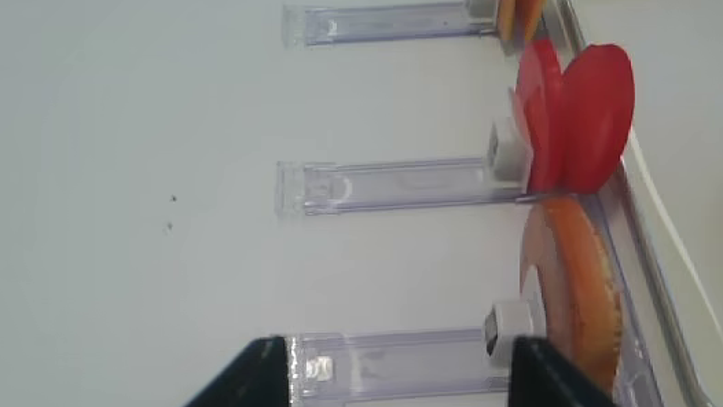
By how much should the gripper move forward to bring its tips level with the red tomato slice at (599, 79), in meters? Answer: 0.24 meters.
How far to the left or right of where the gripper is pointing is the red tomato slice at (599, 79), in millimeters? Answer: 106 millimeters right.
